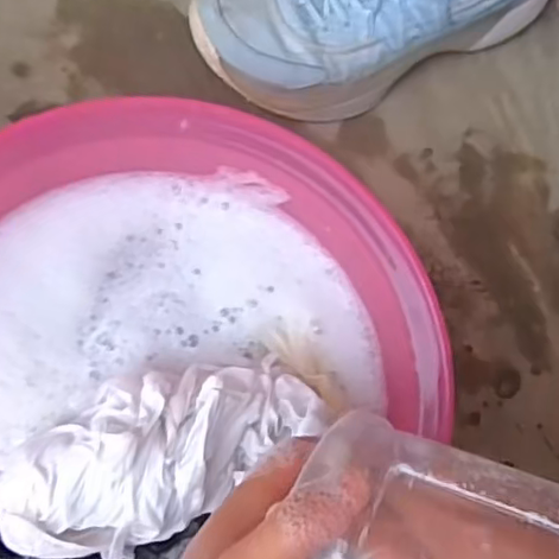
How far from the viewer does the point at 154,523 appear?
15.52 inches

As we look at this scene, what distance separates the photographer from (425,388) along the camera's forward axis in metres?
0.43

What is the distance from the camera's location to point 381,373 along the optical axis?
47.5 centimetres

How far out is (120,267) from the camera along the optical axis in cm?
46.4

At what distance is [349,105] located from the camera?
1.806 ft

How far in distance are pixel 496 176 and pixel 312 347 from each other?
0.22 meters

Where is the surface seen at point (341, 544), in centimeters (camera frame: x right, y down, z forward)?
(2.3, 10.0, 25.9)

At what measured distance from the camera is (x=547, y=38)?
0.59 meters

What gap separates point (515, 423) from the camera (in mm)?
557

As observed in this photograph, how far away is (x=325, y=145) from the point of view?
1.852 feet

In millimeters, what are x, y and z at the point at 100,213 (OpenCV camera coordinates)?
(-115, -41, 463)

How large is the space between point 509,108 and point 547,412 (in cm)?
24.7

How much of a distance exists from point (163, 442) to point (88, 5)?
1.090 ft

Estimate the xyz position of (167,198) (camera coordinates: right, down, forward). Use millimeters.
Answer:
(-73, -51, 474)

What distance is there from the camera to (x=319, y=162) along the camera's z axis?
0.45 meters
